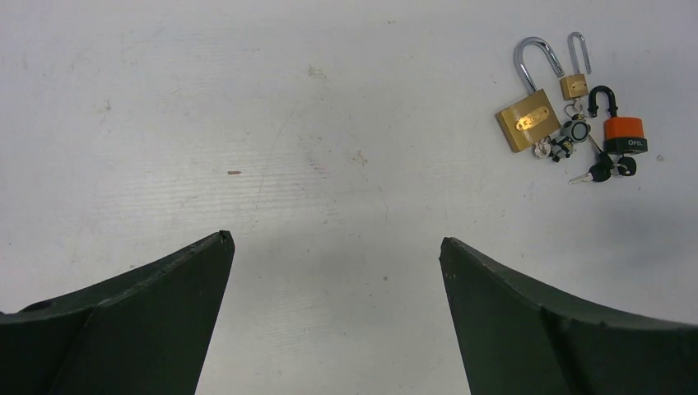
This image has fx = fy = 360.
In this picture, how far from the camera is the lock seen at (527, 119)?
approximately 15.6 inches
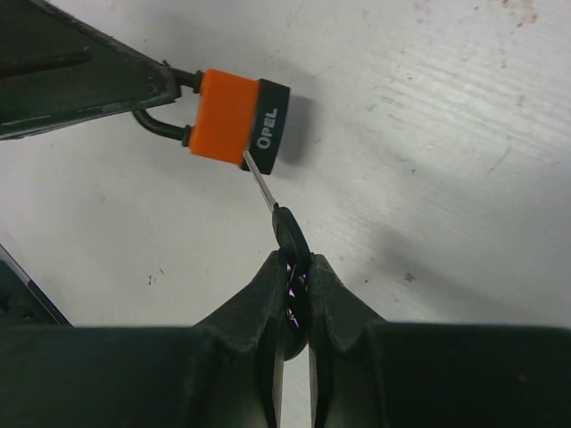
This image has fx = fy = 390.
In this picture, how far from the camera is pixel (550, 291)?
approximately 6.2 inches
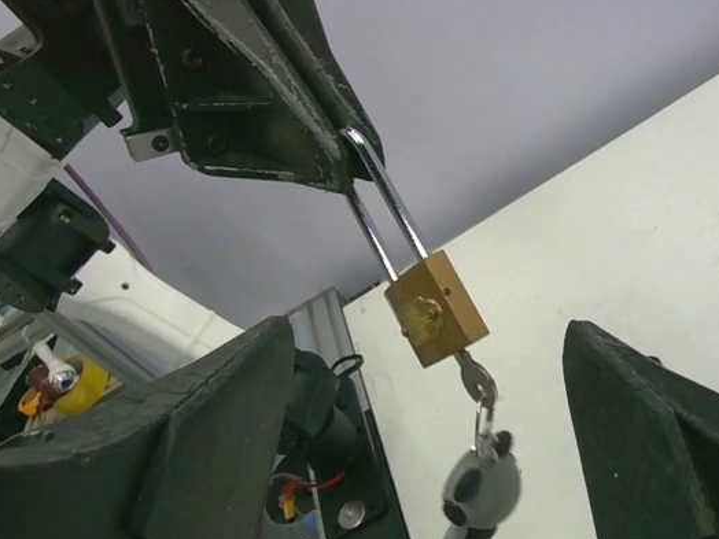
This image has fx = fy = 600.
In this picture, how far from the camera is the grey panda charm seen at (479, 490)?
approximately 7.1 inches
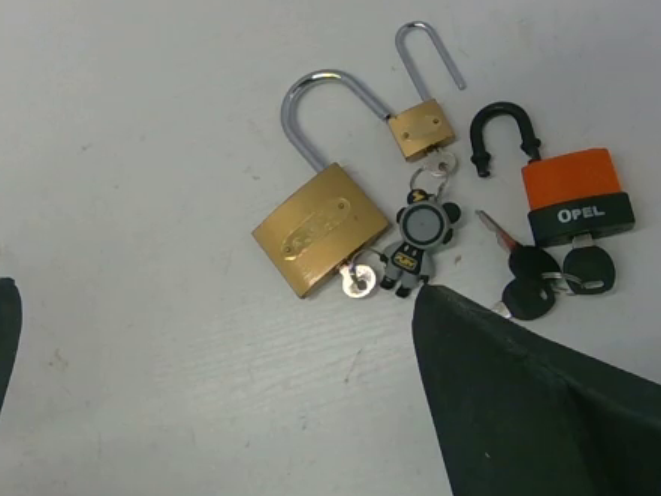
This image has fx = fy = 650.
In this picture, how far from the camera is the tinier brass padlock seen at (421, 130)?
approximately 15.0 inches
